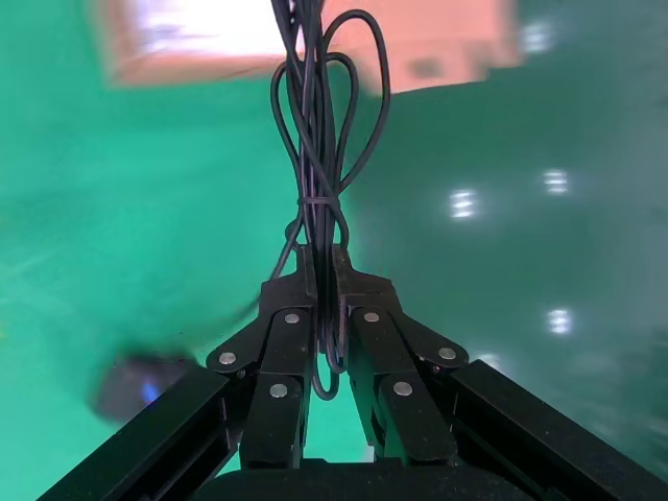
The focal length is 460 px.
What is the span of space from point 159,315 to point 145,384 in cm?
5.3

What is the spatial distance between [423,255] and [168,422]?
1.528 feet

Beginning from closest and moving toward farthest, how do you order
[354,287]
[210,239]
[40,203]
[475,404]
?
[475,404]
[354,287]
[40,203]
[210,239]

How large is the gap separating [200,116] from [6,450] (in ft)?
0.900

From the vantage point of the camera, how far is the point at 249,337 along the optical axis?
107mm

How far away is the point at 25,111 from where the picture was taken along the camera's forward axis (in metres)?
0.281

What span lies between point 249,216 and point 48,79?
0.582 feet

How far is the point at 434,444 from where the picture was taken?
0.077 m

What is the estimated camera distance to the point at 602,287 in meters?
0.627

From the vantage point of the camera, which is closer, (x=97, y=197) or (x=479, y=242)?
(x=97, y=197)

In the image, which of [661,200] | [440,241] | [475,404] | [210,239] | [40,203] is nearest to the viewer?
[475,404]

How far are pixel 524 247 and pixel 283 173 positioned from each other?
0.331m

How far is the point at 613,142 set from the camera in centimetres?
62.1

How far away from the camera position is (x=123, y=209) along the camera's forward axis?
0.322m

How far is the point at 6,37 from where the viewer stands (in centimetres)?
27.3

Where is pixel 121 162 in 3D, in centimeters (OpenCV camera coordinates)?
(-15.6, -6.5, 32.1)

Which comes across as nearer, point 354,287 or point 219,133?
point 354,287

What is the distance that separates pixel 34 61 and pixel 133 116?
69 mm

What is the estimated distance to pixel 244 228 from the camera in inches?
15.23

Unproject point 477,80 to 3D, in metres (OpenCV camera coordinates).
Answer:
(0.157, -0.187, 0.518)

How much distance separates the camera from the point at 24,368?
282 mm

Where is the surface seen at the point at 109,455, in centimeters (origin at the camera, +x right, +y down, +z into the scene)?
(-3.7, 3.4, 7.2)

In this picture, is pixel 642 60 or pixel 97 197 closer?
pixel 97 197
